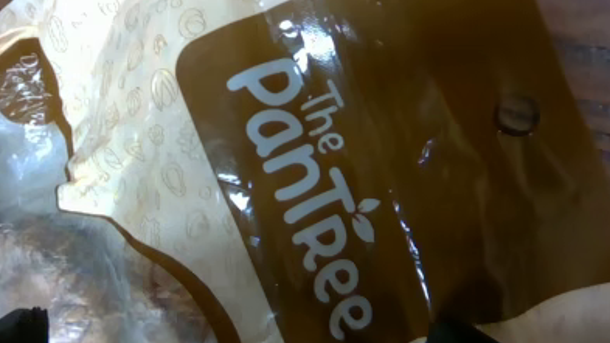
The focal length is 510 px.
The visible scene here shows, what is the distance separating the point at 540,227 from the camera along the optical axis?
0.331ft

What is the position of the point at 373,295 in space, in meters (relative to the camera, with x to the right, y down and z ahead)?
(0.013, 0.024, 0.102)

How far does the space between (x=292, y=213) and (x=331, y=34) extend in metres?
0.04

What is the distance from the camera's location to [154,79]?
104 millimetres

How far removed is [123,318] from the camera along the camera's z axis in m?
0.12

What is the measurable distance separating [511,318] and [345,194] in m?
0.04

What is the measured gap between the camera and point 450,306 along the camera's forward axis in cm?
10.3

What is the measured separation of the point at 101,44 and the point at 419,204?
0.08m

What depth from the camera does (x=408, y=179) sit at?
0.10m

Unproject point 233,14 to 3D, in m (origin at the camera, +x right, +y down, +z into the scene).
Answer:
(-0.014, -0.031, 0.098)

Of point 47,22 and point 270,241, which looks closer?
point 270,241

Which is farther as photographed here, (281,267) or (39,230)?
(39,230)

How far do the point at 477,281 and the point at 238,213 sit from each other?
4.8cm

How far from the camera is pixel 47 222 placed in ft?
0.41

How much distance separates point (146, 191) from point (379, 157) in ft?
0.17

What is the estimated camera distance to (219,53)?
0.10 meters

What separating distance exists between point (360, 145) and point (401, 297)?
3.1 cm

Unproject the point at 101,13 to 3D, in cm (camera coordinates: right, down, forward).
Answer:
(-5.0, -3.9, 11.8)

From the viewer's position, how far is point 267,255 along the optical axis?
102 millimetres

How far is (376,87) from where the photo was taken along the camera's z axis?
98mm

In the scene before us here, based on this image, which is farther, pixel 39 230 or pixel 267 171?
pixel 39 230
